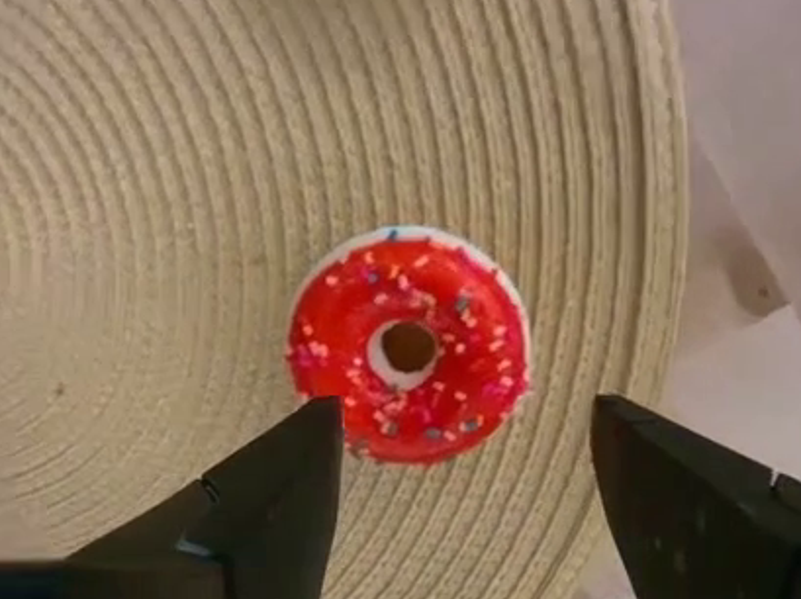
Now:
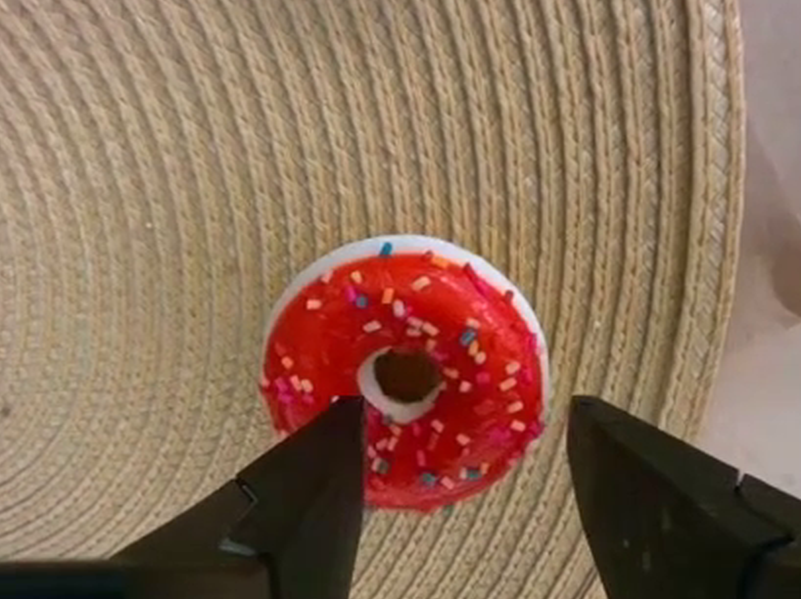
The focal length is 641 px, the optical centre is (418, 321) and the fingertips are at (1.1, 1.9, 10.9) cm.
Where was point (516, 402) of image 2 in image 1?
[503, 360]
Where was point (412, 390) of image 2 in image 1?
[414, 359]
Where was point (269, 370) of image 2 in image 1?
[293, 340]
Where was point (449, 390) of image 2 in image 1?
[447, 354]
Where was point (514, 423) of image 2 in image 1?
[503, 379]
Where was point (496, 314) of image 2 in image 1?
[484, 286]
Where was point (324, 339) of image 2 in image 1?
[340, 311]
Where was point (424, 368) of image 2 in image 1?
[424, 339]
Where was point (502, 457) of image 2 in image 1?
[495, 410]
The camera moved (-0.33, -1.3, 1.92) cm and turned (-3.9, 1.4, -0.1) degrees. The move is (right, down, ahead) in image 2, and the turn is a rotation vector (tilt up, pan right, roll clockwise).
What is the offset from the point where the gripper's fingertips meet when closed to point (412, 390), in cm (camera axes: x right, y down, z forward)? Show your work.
Match in image 1: (414, 359)
Lens distortion: small
Without the rotation = (414, 359) rotated by (3.9, -1.4, 0.1) degrees = (398, 315)
Shift in y = 315 − 390 = -75 px
Pixels from centre = 315 − 321 = -6 px
Depth = (focal length × move down − pixels from centre × move ahead) / shift = (641 × (-1.3) − (-6) × 1.92) / (-75) = (-833.3 − (-11.52)) / (-75) = -821.78 / (-75) = 11.0 cm
Right of the camera = (x − centre x) × depth / focal length = (412 − 418) × 11.0 / 641 = -0.1 cm
Down from the camera = (y − centre y) × depth / focal length = (390 − 321) × 11.0 / 641 = 1.2 cm
Offset = (right, down, depth) − fingertips = (-0.1, 1.2, 11.0) − (1.1, 1.9, 10.9) = (-1.2, -0.7, 0.1) cm
Between the fingers? yes
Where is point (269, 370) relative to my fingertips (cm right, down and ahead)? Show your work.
Match in image 1: (293, 340)
Lens distortion: small
Without the rotation = (293, 340) rotated by (3.9, -1.4, 0.1) degrees = (277, 296)
Shift in y = 296 − 370 = -74 px
Pixels from centre = 296 − 321 = -25 px
Depth = (focal length × move down − pixels from centre × move ahead) / shift = (641 × (-1.3) − (-25) × 1.92) / (-74) = (-833.3 − (-48)) / (-74) = -785.3 / (-74) = 10.6 cm
Right of the camera = (x − centre x) × depth / focal length = (269 − 418) × 10.6 / 641 = -2.5 cm
Down from the camera = (y − centre y) × depth / focal length = (370 − 321) × 10.6 / 641 = 0.8 cm
Offset = (right, down, depth) − fingertips = (-2.5, 0.8, 10.6) − (1.1, 1.9, 10.9) = (-3.6, -1.1, -0.3) cm
Between the fingers? maybe
